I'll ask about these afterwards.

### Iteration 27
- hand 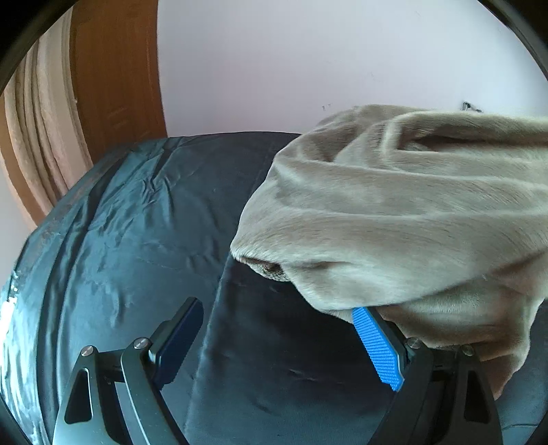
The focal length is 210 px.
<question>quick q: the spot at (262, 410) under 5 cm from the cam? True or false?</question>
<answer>false</answer>

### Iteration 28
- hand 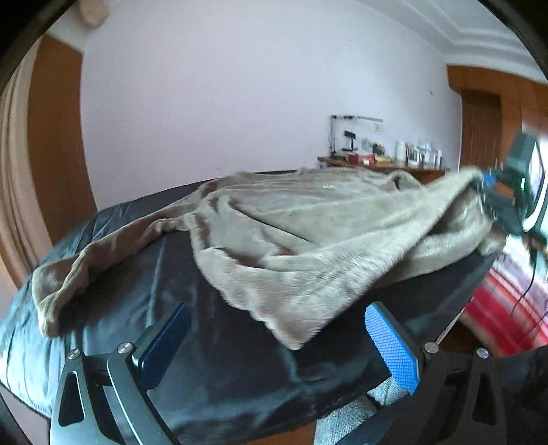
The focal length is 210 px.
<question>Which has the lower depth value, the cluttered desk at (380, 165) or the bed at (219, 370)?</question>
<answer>The bed is nearer.</answer>
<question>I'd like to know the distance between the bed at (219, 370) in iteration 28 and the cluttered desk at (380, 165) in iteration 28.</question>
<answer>It's about 192 cm.</answer>
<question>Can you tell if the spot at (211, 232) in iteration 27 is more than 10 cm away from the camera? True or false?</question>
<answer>true</answer>
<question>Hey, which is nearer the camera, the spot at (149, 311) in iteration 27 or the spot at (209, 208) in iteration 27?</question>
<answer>Going with the spot at (149, 311) in iteration 27.</answer>
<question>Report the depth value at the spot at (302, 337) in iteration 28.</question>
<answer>Its depth is about 15 cm.</answer>
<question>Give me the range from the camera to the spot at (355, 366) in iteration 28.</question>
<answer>14 cm from the camera.</answer>
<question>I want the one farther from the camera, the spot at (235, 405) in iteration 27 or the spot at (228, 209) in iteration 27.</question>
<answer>The farther one is the spot at (228, 209) in iteration 27.</answer>
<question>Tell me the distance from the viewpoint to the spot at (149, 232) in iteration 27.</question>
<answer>I'd say 22 cm.</answer>
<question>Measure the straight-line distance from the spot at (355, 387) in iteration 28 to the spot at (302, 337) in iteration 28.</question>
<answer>They're about 6 cm apart.</answer>
